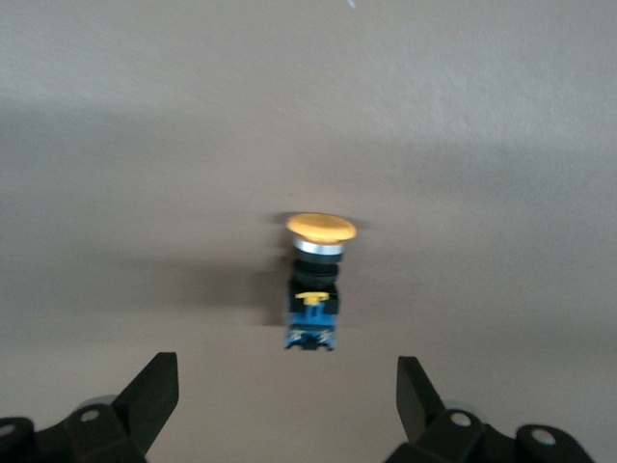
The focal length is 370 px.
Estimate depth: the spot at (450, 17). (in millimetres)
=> 204 millimetres.
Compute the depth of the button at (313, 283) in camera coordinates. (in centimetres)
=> 21.0 centimetres.
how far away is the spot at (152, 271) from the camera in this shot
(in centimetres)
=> 23.3 centimetres.
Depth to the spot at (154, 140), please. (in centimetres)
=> 21.0 centimetres.
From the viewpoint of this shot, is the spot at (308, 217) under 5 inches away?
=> No.
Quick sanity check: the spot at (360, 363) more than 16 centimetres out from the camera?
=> Yes.
